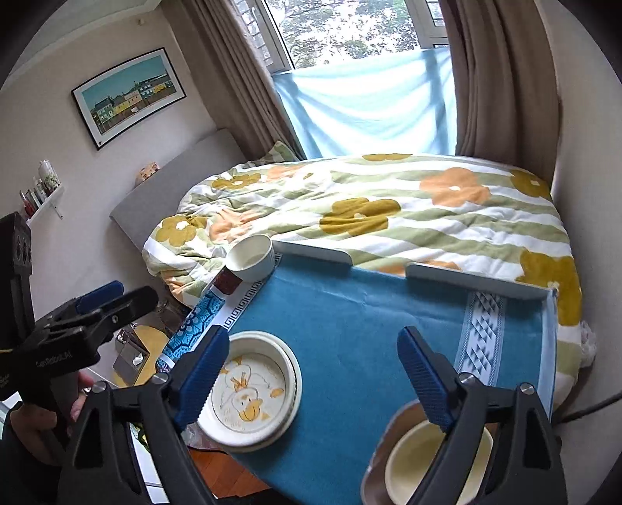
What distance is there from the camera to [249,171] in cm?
148.1

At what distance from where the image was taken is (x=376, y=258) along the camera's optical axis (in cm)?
67.3

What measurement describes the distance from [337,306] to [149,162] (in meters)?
1.544

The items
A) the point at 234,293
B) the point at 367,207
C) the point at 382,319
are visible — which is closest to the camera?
the point at 382,319

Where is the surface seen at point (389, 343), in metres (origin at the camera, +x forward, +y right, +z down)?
(0.316, 0.111, 0.112)

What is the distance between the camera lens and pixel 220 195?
4.091 feet

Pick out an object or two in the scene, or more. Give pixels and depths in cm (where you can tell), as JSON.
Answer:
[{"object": "cream bowl", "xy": [424, 462]}, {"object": "tan handled dish", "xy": [375, 470]}, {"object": "wall", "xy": [583, 194]}, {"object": "white bowl", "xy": [251, 255], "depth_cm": 53.9}]

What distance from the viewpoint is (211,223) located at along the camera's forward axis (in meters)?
1.104

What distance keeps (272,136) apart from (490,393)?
1843mm

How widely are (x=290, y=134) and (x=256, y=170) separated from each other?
40.0 cm

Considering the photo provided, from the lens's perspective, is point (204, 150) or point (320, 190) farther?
point (204, 150)

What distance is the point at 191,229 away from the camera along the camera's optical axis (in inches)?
41.91

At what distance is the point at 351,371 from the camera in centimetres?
30.5

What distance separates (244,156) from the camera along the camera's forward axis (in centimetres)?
170.0

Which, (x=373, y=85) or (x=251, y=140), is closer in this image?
(x=373, y=85)

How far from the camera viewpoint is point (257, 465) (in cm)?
23.3

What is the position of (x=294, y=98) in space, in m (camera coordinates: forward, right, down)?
(1.353, -0.121, -1.141)

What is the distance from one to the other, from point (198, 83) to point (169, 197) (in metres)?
0.948
